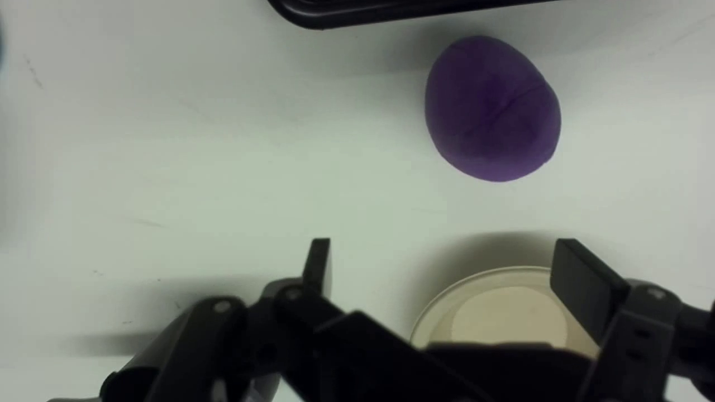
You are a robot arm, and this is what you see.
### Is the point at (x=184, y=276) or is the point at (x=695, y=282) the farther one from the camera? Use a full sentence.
Looking at the point at (x=184, y=276) and the point at (x=695, y=282), the one further back is the point at (x=184, y=276).

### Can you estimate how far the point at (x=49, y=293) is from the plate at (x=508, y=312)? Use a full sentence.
Between the plate at (x=508, y=312) and the point at (x=49, y=293), the distance is 40.5 cm.

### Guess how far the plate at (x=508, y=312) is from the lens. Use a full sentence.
From where the picture was taken, the plate at (x=508, y=312) is about 32.2 cm away.

